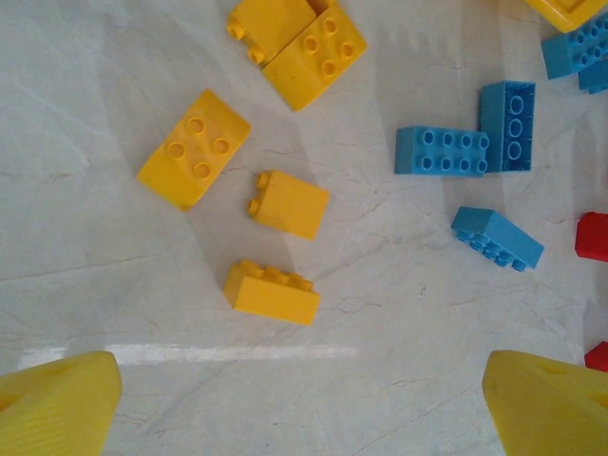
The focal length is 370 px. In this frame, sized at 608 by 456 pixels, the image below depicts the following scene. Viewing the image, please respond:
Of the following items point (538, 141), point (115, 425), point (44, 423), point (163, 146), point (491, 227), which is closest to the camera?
point (44, 423)

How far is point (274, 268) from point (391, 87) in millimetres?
144

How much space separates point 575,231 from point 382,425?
248 mm

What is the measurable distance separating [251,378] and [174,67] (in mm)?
191

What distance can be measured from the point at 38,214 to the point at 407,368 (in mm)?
263

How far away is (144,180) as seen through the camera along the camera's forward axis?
192 millimetres

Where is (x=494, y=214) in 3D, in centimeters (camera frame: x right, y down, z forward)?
(13.6, -1.0, 25.8)

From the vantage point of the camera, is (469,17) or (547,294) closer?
(469,17)

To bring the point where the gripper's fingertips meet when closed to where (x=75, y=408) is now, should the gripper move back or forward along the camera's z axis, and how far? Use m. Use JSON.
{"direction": "back", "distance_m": 0.017}

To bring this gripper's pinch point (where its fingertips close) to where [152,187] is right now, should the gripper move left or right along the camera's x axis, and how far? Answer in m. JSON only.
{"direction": "left", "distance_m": 0.077}

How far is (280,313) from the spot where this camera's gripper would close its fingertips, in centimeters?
11.6

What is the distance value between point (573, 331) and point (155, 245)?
388mm

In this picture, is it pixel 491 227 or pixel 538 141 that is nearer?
pixel 491 227

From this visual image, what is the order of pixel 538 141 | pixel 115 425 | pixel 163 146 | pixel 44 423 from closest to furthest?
pixel 44 423 → pixel 163 146 → pixel 115 425 → pixel 538 141

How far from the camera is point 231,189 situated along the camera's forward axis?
0.219m

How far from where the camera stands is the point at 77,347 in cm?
20.0

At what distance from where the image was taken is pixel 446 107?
0.882ft

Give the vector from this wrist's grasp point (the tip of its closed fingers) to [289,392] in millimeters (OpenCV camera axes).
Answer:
(-7, 75, 158)

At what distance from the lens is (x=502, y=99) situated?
25.8cm

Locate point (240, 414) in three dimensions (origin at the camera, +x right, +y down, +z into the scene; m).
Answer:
(-0.037, 0.120, 0.240)

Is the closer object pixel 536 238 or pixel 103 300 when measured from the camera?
pixel 103 300

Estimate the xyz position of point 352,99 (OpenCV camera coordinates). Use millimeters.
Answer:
(35, -84, 241)

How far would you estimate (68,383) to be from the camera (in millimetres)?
74

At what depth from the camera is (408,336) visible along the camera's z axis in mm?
283

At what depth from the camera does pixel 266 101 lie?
22.1cm

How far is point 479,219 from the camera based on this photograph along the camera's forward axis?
26.5cm

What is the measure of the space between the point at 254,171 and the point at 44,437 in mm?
173
